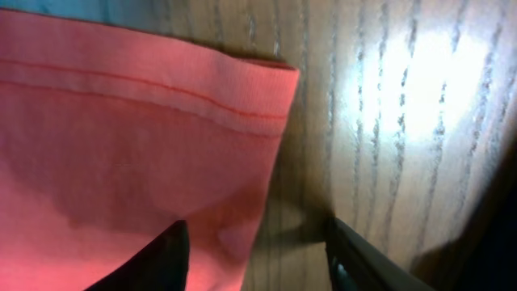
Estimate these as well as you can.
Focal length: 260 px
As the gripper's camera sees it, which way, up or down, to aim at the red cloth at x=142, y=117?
up
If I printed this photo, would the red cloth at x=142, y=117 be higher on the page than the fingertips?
yes
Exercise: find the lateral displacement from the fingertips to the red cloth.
left 3.4 centimeters
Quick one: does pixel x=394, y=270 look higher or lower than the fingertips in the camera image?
lower
